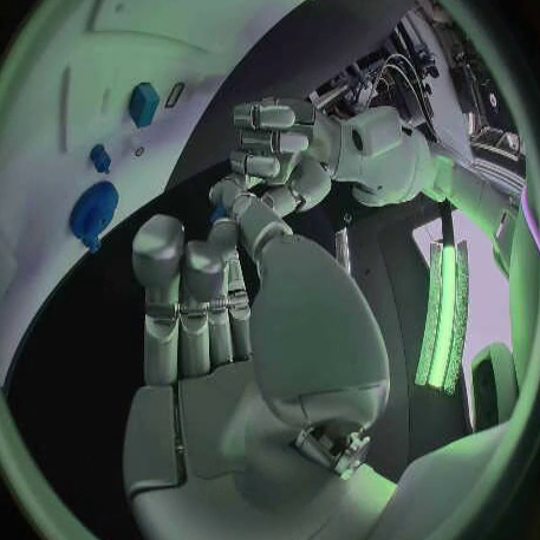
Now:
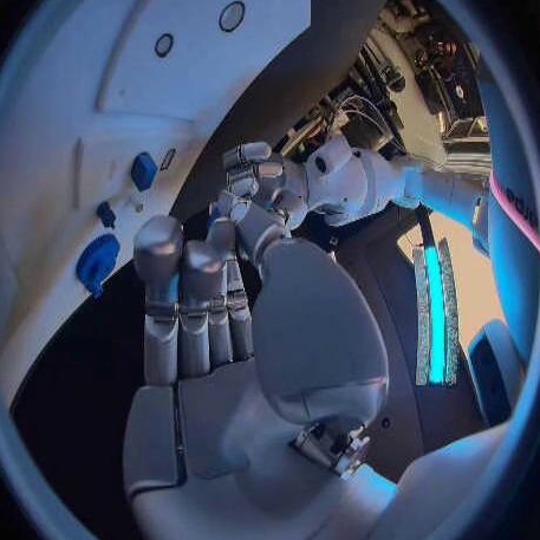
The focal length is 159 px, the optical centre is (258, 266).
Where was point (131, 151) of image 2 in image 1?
[130, 80]
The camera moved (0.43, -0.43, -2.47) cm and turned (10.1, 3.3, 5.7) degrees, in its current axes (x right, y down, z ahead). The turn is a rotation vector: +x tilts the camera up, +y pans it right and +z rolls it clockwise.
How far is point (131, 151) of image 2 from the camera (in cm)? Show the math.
In image 1: (130, 80)
Lens distortion: too large to triangulate
Depth by eye ≈ 8.7 cm
